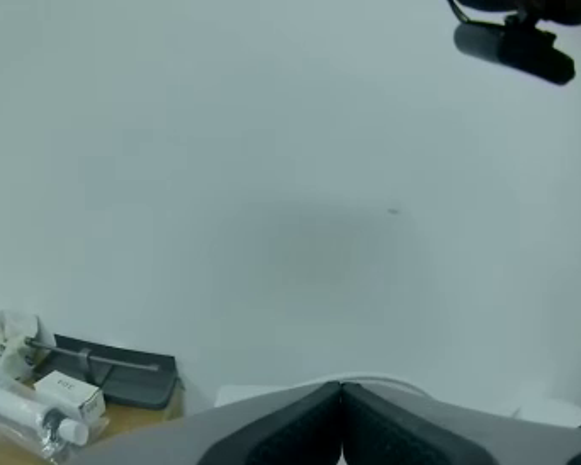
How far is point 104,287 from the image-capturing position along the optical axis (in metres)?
0.440

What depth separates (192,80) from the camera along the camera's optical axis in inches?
17.51

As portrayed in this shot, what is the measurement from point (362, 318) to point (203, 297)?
0.309 metres

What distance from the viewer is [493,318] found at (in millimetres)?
500

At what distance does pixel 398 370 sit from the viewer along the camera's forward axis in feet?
1.585

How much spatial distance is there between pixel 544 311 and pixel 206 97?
3.355 ft

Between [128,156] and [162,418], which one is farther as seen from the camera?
[128,156]

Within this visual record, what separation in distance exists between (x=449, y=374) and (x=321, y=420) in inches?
24.40

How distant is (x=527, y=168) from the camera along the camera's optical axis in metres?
0.504

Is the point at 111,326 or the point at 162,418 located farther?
the point at 111,326

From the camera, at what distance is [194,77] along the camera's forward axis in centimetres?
44.5

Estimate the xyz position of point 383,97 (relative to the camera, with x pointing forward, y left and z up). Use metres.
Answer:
(0.471, -0.178, 0.278)

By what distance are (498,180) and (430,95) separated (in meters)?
0.261

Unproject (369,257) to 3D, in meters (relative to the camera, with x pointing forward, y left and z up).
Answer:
(0.474, -0.151, -0.046)

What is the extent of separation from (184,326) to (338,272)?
0.310 meters

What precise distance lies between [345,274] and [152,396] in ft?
1.384

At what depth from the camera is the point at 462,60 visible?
1.595 feet

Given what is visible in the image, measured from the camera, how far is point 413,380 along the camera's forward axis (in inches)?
19.14

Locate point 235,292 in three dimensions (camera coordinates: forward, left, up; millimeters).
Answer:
(458, 102, -108)

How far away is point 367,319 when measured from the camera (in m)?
0.476

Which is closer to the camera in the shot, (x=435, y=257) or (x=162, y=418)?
(x=162, y=418)
